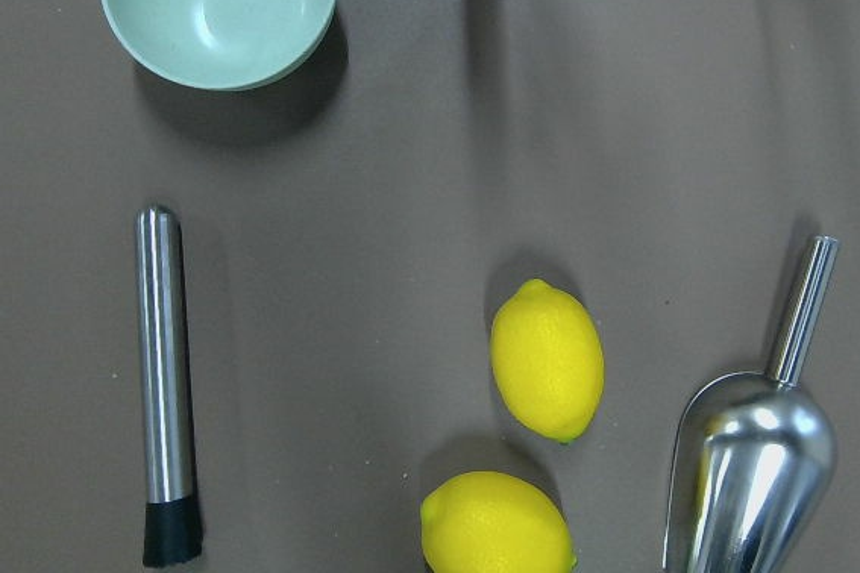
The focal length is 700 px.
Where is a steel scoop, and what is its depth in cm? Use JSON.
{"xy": [753, 466], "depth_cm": 41.5}
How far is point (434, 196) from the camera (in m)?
0.448
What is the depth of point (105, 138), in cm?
44.3
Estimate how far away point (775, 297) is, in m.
0.451
